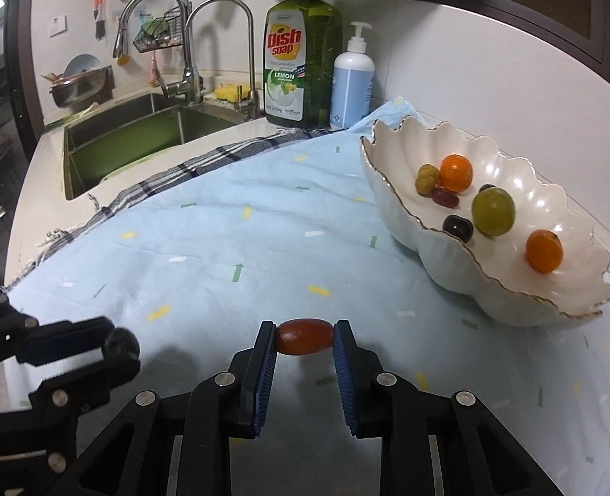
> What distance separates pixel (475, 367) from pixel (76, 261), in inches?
13.2
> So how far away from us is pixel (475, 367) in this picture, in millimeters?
140
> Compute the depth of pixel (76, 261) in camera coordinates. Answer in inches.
7.2
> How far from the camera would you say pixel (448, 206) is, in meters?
0.255
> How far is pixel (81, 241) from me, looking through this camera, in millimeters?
199
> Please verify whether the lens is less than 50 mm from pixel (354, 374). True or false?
false
